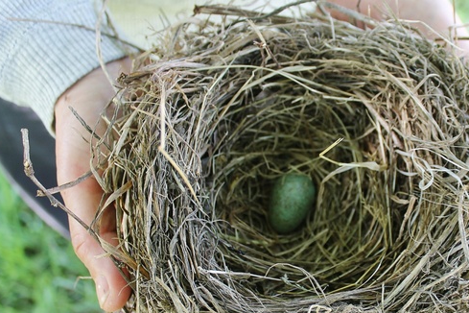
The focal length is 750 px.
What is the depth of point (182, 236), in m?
0.280
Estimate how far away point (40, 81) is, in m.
0.307
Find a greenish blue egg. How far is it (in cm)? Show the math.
Location: (291, 202)
Edge pixels: (278, 232), (302, 174)
Span in pixels = sqrt((302 - 278)^2 + (232 - 174)^2) = 63 px
Real span ≈ 2.9 cm
Depth = focal length * real span / span in pixels = 750 * 2.9 / 63 = 34.5 cm
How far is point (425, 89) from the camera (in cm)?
29.9
